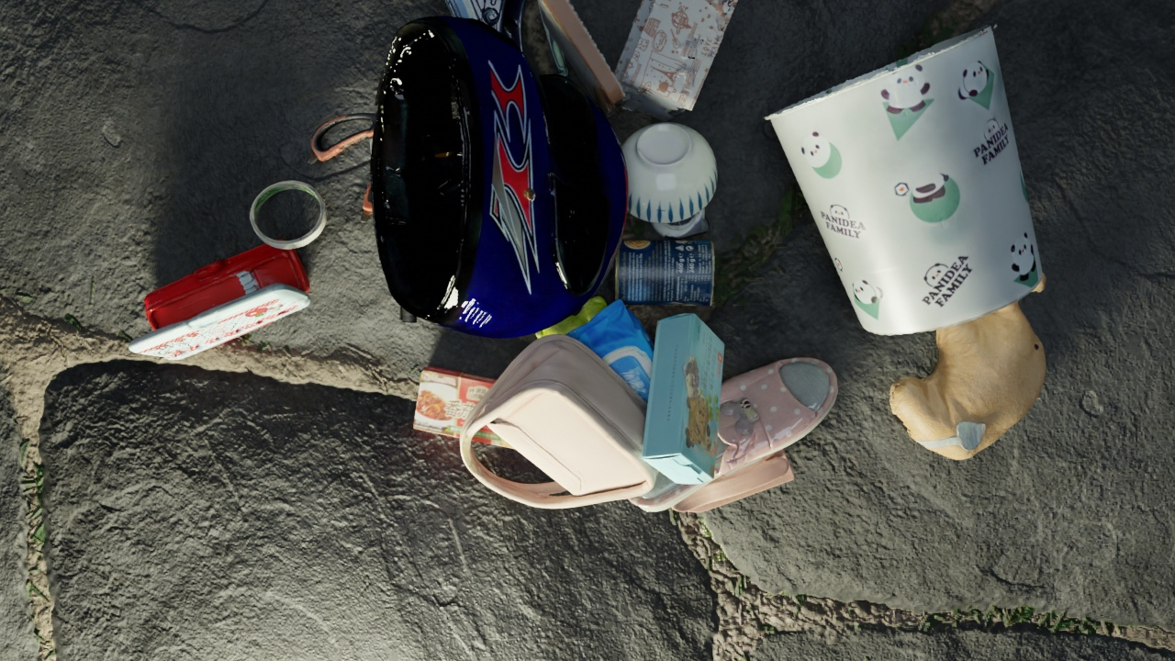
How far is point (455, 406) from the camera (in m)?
1.00
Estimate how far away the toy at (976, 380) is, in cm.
94.2
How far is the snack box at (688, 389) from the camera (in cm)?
92.1
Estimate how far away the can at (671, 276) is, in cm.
95.6
